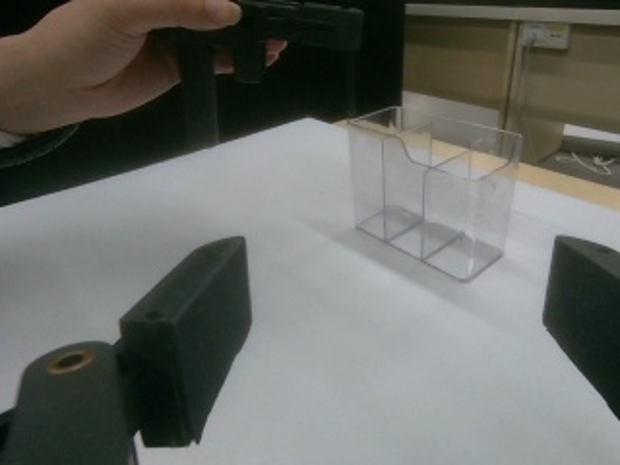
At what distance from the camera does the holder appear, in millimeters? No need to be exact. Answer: 302
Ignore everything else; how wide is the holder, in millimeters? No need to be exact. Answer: 133
